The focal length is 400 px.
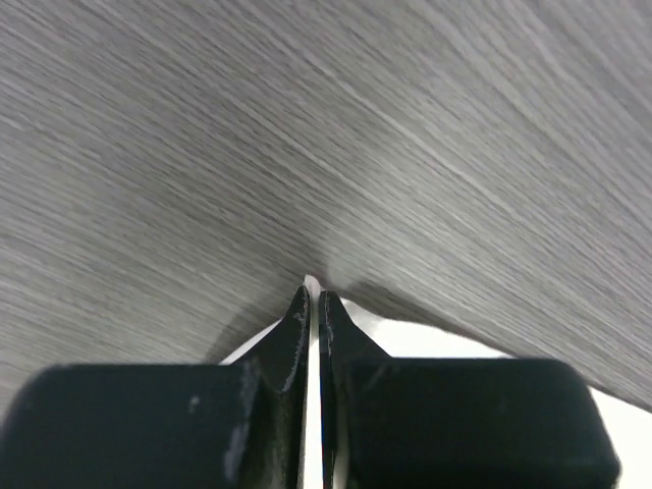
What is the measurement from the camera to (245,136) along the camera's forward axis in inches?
5.02

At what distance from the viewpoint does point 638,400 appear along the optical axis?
0.21m

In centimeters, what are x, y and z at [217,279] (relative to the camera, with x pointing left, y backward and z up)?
(4.1, -15.0, -1.2)

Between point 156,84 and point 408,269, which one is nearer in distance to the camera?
point 156,84

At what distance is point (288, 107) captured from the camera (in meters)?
0.12

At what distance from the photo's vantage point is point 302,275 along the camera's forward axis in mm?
153

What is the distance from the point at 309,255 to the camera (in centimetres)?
14.9

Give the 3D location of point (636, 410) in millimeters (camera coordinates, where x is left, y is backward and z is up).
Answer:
(-168, -215, -89)

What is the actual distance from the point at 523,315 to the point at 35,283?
19.5cm

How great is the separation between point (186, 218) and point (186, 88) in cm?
4.3

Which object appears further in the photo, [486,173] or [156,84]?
[486,173]

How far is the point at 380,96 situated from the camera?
4.99 inches

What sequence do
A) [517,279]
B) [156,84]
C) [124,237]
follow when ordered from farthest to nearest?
1. [517,279]
2. [124,237]
3. [156,84]

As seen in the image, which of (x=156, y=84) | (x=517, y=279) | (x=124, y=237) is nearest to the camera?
(x=156, y=84)

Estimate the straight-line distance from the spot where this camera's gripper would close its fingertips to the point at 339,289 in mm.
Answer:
12

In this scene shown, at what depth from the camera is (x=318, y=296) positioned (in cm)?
14.7

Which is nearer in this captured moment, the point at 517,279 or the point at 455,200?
the point at 455,200

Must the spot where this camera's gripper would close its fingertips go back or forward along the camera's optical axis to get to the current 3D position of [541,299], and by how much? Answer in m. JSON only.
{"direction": "forward", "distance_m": 0.023}

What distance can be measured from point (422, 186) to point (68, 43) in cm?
11.6

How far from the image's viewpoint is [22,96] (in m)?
0.12

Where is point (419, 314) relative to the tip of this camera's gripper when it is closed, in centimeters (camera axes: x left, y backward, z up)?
(-4.2, -1.9, -1.0)

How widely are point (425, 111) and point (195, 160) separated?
7.7cm

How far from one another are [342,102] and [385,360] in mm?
107

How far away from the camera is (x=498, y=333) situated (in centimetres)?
17.9

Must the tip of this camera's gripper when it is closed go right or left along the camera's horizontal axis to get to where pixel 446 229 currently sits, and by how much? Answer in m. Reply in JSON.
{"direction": "right", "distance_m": 0.049}

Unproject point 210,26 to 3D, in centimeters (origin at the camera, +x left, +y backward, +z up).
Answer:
(3.3, -11.3, 6.3)

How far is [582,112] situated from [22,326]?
0.712ft
